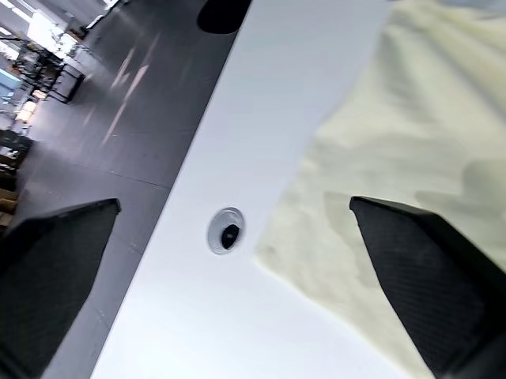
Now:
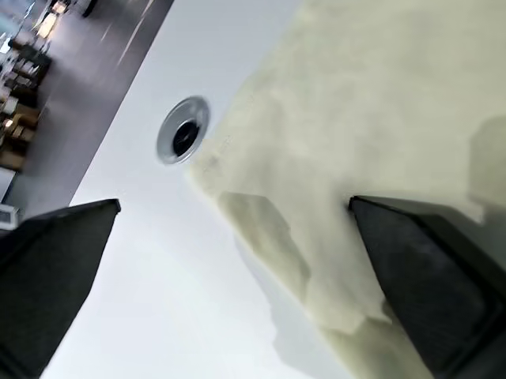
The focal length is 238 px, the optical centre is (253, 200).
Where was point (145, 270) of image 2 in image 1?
[221, 344]
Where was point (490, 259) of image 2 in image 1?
on the gripper
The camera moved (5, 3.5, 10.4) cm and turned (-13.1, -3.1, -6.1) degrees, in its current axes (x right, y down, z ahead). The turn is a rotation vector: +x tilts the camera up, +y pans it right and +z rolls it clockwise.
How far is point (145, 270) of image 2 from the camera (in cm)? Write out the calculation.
Match in image 1: (221, 344)
Lens distortion: small
Corrected for the turn = (221, 344) rotated by (13.1, 3.1, 6.1) degrees = (226, 274)
Shift in x = 226 − 145 = 81 px
Pixels from centre = 226 − 253 = -27 px
Depth = (focal length × move right − pixels from centre × move ahead) / shift = (238 × 5 − (-27) × 10.4) / 81 = (1190 − (-280.8)) / 81 = 1470.8 / 81 = 18.2 cm
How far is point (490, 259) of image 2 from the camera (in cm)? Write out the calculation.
Match in image 1: it moves with the camera, so can't triangulate
Estimated depth ≈ 5.1 cm
